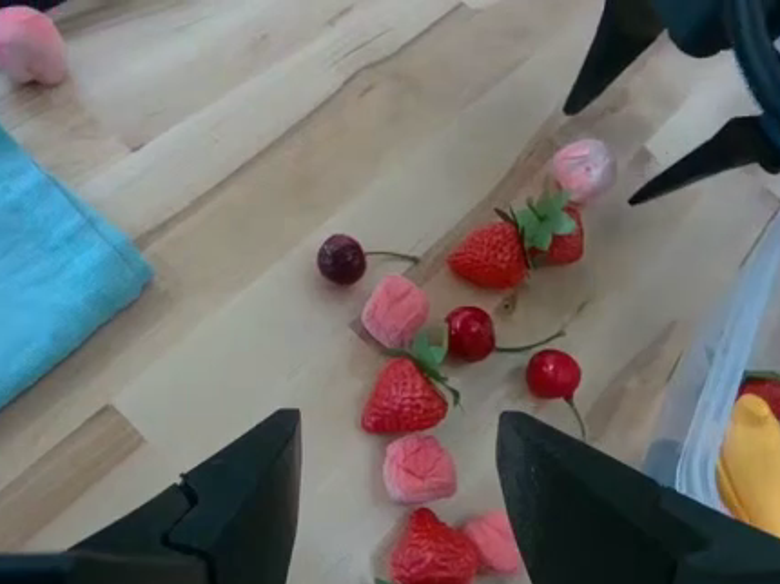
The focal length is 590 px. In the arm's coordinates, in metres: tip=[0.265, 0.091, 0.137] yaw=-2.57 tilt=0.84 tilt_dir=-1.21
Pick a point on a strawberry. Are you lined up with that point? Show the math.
Strawberry: at (434, 554)
Where the gripper would land if lowered vertically: (294, 539)
Error right in the picture ≈ 0.048 m
Error up in the picture ≈ -0.007 m
Picture right, in the arm's axes = (cos(yaw), sin(yaw)) = (cos(-2.57), sin(-2.57)) = (-0.841, -0.541)
Picture up, in the arm's axes = (-sin(yaw), cos(yaw)) = (0.541, -0.841)
Move = error right × picture right + error up × picture up = 0.048 × (-0.841, -0.541) + (-0.007) × (0.541, -0.841) = (-0.044, -0.020) m
New position = tip + move = (0.265, 0.091) + (-0.044, -0.020) = (0.221, 0.071) m
Distance to move = √((-0.044)² + (-0.020)²) = 0.048 m
Lined up (within 0.02 m)? 0.048 ≥ 0.02, so no
